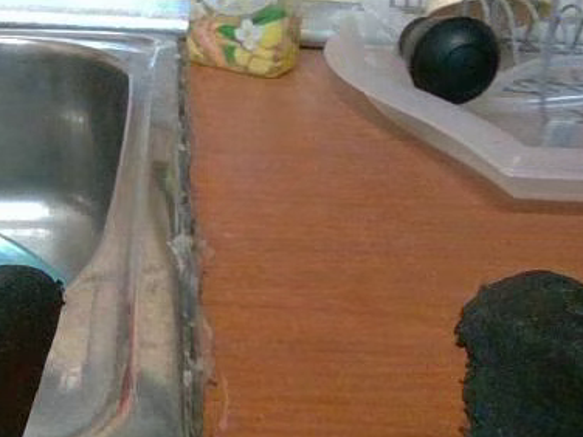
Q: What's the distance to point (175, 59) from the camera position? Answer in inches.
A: 16.9 inches
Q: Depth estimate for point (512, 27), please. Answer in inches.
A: 17.3 inches
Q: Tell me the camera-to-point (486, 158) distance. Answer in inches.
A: 11.4 inches
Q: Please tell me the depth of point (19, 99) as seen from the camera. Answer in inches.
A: 17.7 inches
